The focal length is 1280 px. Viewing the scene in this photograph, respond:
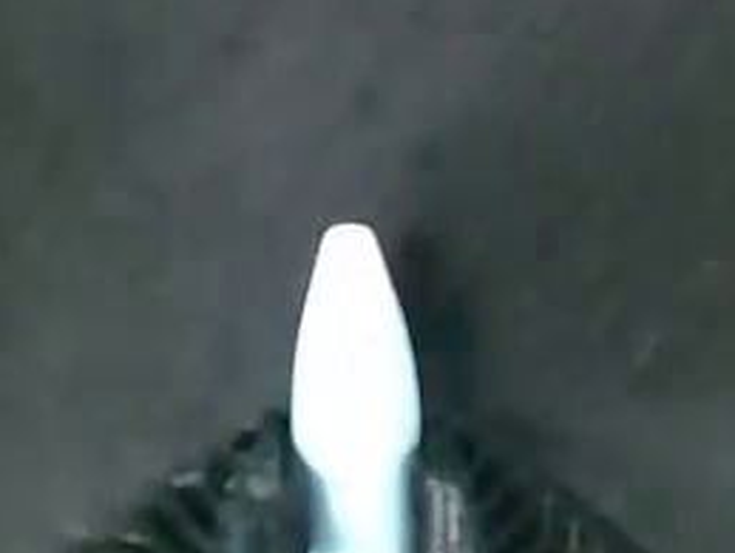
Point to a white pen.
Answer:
(353, 350)

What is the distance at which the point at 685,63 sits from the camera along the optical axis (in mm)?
107

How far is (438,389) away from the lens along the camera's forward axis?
0.405 ft

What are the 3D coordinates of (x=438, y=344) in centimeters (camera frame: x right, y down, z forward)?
(0.7, 0.7, 12.2)

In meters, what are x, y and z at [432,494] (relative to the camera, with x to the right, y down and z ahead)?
(0.006, 0.020, 0.119)

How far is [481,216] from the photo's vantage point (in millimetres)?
115

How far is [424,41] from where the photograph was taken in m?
0.109

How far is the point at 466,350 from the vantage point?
12.2 centimetres

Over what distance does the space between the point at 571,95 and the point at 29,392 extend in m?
0.061

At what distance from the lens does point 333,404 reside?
4.70 inches

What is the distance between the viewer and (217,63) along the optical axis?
11.2 cm

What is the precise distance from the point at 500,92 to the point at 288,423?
0.131 ft

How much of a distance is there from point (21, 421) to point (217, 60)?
0.044 metres

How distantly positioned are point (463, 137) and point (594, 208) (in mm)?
13

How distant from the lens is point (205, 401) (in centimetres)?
12.8
